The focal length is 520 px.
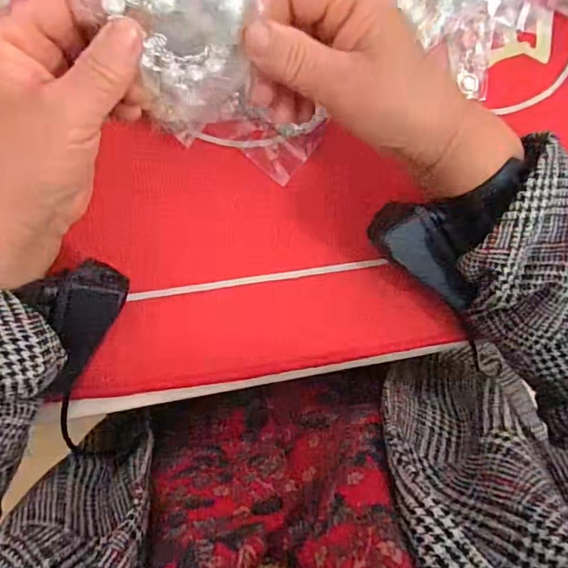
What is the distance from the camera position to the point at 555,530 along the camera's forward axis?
7.28 inches

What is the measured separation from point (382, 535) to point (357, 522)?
0.038 ft

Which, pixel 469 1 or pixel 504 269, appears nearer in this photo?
pixel 504 269

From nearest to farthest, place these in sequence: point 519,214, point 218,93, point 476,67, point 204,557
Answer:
point 204,557 < point 519,214 < point 218,93 < point 476,67

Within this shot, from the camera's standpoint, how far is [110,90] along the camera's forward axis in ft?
0.730

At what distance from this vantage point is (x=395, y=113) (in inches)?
9.49

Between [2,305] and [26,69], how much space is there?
0.099 meters

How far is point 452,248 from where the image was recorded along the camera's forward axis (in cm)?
28.0

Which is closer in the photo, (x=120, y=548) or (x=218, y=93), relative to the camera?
(x=120, y=548)

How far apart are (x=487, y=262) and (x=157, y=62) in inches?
7.33

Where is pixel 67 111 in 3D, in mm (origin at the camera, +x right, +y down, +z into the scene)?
(-90, -72, 214)

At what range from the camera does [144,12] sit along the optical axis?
22.8 centimetres

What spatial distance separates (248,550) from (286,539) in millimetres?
25

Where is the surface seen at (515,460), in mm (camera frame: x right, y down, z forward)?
(98, 74, 219)

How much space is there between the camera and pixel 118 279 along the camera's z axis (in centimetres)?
26.3

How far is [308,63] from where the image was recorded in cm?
23.0

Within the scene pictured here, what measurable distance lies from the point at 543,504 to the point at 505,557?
0.024 m

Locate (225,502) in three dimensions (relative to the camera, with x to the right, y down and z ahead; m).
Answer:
(-0.028, 0.105, 0.251)

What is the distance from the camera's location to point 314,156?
0.314 meters

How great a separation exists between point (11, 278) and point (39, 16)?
113mm

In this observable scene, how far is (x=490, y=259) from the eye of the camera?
25.1 cm

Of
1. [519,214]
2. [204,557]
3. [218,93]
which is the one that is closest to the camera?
[204,557]

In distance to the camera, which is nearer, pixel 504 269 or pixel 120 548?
pixel 120 548
